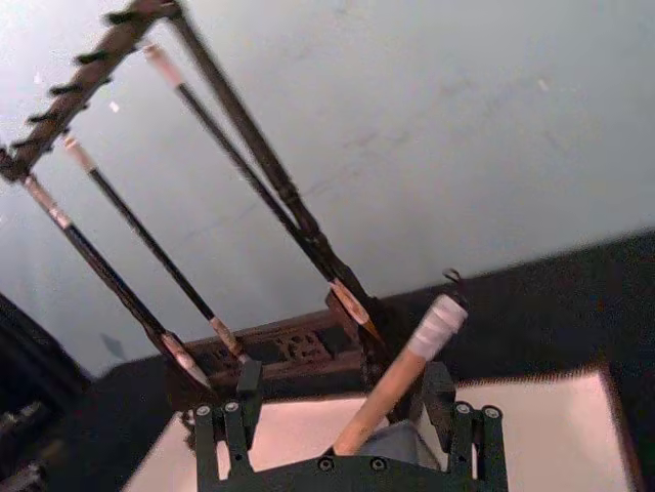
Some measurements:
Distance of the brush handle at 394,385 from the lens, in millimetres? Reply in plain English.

The camera is separated from the brush handle at 394,385 by 214 millimetres.

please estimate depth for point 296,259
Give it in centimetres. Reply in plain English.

The z-distance from the camera to point 296,259 is 52.4 centimetres.

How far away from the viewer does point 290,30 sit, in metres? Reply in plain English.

From where the picture was taken, point 290,30 is about 0.363 metres away.

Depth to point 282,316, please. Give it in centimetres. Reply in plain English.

From where the picture was taken, point 282,316 is about 59.8 centimetres away.

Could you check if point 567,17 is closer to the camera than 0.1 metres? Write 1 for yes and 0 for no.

0

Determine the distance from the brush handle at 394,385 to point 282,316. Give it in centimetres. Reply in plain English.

As the crow flies, the brush handle at 394,385 to point 282,316 is 39.8 centimetres.

